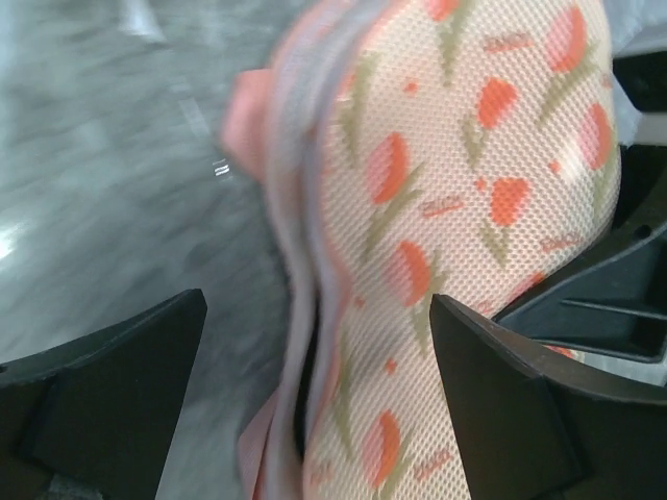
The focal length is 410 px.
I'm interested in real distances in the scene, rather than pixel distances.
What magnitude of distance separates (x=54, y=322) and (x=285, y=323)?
0.088 meters

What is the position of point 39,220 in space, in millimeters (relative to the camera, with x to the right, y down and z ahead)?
(-100, -11, 137)

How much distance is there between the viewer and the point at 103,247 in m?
0.148

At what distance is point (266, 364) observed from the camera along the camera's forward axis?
0.595 feet

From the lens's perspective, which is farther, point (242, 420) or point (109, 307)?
point (242, 420)

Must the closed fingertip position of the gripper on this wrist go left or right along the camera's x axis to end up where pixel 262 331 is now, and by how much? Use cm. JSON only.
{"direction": "left", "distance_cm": 2.5}

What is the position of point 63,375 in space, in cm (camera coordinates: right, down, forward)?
(-4.9, 2.2, 7.3)

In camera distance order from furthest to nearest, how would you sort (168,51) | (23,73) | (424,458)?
(424,458)
(168,51)
(23,73)

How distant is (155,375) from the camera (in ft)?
0.363

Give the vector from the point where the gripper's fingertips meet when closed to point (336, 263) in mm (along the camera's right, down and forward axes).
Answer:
(8, -14, 11)

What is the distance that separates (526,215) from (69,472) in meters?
0.189

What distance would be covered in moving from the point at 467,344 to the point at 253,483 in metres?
0.125

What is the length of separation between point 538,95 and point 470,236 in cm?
7.1

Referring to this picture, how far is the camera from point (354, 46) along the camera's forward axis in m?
0.152

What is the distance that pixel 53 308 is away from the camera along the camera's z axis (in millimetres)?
140

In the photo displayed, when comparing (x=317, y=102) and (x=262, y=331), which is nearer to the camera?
(x=317, y=102)

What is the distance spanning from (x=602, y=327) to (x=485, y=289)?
0.070m

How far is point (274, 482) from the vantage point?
184mm

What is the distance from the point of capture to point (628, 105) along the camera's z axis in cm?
35.7

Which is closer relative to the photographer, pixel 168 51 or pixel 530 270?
pixel 168 51

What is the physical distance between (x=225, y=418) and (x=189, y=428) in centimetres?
1.5

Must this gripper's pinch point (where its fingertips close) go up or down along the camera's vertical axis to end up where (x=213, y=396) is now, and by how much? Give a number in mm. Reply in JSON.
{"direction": "down", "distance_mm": 42}

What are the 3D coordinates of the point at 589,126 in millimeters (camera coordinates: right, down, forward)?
(121, -59, 190)

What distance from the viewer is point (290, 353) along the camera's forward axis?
0.613ft

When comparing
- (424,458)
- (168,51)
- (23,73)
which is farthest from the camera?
(424,458)

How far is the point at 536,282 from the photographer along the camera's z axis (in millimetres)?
196

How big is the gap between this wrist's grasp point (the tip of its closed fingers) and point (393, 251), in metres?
0.042
